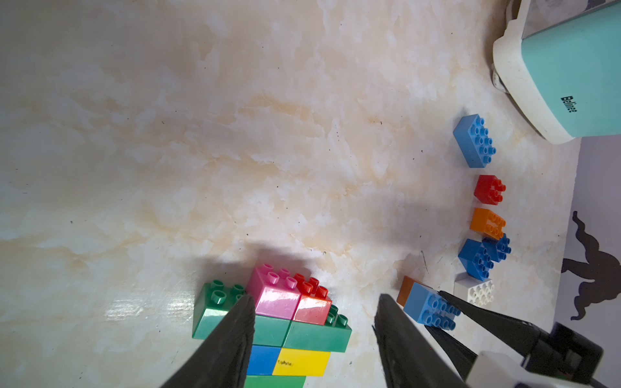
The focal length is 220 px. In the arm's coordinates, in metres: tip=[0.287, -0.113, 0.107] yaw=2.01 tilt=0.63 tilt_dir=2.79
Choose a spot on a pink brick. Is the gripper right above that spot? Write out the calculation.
Pink brick: at (272, 288)
Going straight down, the gripper lands at: (259, 247)
Offset right in the picture: about 0.002 m
Offset up in the picture: about -0.020 m
Picture right, in the arm's axes = (cos(yaw), sin(yaw)) = (cos(2.01), sin(2.01)) = (-0.425, 0.905)
Picture up, in the arm's axes = (-sin(yaw), cos(yaw)) = (-0.905, -0.425)
Move = offset right * picture right + offset up * picture up = 0.002 * (-0.425, 0.905) + (-0.020) * (-0.905, -0.425) = (0.017, 0.010) m
New position = tip + move = (0.287, -0.113) + (0.017, 0.010) = (0.304, -0.103) m
Distance to move = sqrt(0.017^2 + 0.010^2) = 0.01972 m
Lined up (within 0.02 m)? 0.01972 < 0.02, so yes
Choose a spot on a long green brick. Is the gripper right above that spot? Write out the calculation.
Long green brick: at (307, 336)
Going straight down, the gripper lands at: (259, 247)
Offset right in the picture: about 0.030 m
Offset up in the picture: about -0.061 m
Picture right, in the arm's axes = (cos(yaw), sin(yaw)) = (cos(2.01), sin(2.01)) = (-0.425, 0.905)
Picture up, in the arm's axes = (-sin(yaw), cos(yaw)) = (-0.905, -0.425)
Move = offset right * picture right + offset up * picture up = 0.030 * (-0.425, 0.905) + (-0.061) * (-0.905, -0.425) = (0.042, 0.053) m
New position = tip + move = (0.287, -0.113) + (0.042, 0.053) = (0.329, -0.060) m
Distance to move = sqrt(0.042^2 + 0.053^2) = 0.068 m
Lined up (within 0.02 m)? 0.068 >= 0.02, so no
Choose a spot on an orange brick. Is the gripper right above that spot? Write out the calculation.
Orange brick: at (488, 224)
Going straight down, the gripper lands at: (259, 247)
Offset right in the picture: about 0.324 m
Offset up in the picture: about -0.010 m, after correcting for the viewing angle (in raw pixels, the point is above the landing spot)
Picture right, in the arm's axes = (cos(yaw), sin(yaw)) = (cos(2.01), sin(2.01)) = (-0.425, 0.905)
Picture up, in the arm's axes = (-sin(yaw), cos(yaw)) = (-0.905, -0.425)
Move = offset right * picture right + offset up * picture up = 0.324 * (-0.425, 0.905) + (-0.010) * (-0.905, -0.425) = (-0.129, 0.297) m
New position = tip + move = (0.287, -0.113) + (-0.129, 0.297) = (0.158, 0.184) m
Distance to move = sqrt((-0.129)^2 + 0.297^2) = 0.324 m
Lined up (within 0.02 m)? 0.324 >= 0.02, so no
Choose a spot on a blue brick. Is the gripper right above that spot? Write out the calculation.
Blue brick: at (471, 134)
Going straight down, the gripper lands at: (259, 247)
Offset right in the picture: about 0.266 m
Offset up in the picture: about 0.106 m
Picture right, in the arm's axes = (cos(yaw), sin(yaw)) = (cos(2.01), sin(2.01)) = (-0.425, 0.905)
Picture up, in the arm's axes = (-sin(yaw), cos(yaw)) = (-0.905, -0.425)
Move = offset right * picture right + offset up * picture up = 0.266 * (-0.425, 0.905) + 0.106 * (-0.905, -0.425) = (-0.209, 0.196) m
New position = tip + move = (0.287, -0.113) + (-0.209, 0.196) = (0.078, 0.083) m
Distance to move = sqrt((-0.209)^2 + 0.196^2) = 0.287 m
Lined up (within 0.02 m)? 0.287 >= 0.02, so no
